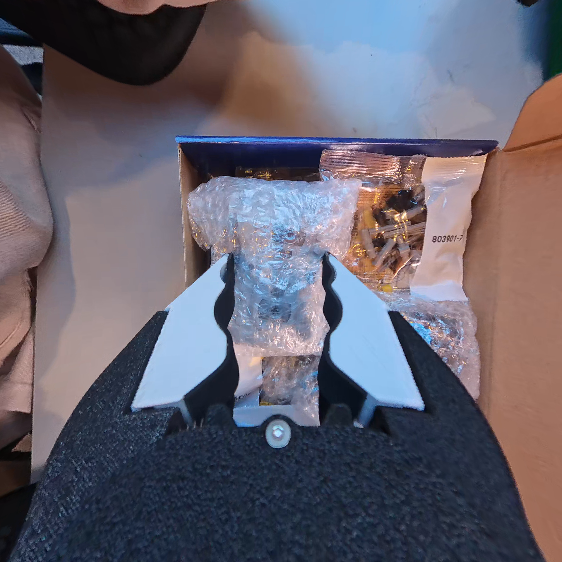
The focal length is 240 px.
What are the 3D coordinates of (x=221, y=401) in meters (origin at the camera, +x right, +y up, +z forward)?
(-0.018, -0.037, 0.072)

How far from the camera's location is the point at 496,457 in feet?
0.169

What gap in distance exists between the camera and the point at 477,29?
21.7 centimetres

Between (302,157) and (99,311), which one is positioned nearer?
(302,157)

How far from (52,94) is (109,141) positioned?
54 mm

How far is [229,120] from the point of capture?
0.677 feet

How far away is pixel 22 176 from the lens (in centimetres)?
19.0

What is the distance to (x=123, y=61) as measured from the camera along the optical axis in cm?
18.2

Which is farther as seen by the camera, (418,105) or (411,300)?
(418,105)

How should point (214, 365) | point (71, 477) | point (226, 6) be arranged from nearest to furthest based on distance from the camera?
1. point (71, 477)
2. point (214, 365)
3. point (226, 6)

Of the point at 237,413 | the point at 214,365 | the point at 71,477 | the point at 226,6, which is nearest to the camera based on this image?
the point at 71,477

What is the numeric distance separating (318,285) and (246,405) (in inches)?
4.11

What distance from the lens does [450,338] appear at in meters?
0.162

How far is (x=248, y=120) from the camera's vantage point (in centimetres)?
20.8

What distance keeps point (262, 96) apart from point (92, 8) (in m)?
0.134

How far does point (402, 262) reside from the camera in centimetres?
18.8

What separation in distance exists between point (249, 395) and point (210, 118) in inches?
9.13

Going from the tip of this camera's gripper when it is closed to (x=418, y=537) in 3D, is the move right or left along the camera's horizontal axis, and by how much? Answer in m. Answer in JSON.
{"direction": "right", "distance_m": 0.023}

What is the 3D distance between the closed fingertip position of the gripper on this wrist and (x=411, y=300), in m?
0.107

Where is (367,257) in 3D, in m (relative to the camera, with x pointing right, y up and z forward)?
(0.069, 0.019, 0.188)

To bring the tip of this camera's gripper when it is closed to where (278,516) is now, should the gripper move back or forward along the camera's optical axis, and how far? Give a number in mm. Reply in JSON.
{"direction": "back", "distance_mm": 112}

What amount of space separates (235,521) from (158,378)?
0.041 metres

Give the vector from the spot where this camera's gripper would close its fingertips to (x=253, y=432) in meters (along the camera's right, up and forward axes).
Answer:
(-0.006, -0.048, -0.101)

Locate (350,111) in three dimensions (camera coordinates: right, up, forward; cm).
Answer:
(6.3, 15.3, 21.4)

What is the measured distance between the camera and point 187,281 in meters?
0.159

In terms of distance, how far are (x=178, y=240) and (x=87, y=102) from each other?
13.3 cm

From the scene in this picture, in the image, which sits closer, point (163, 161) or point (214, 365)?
point (214, 365)
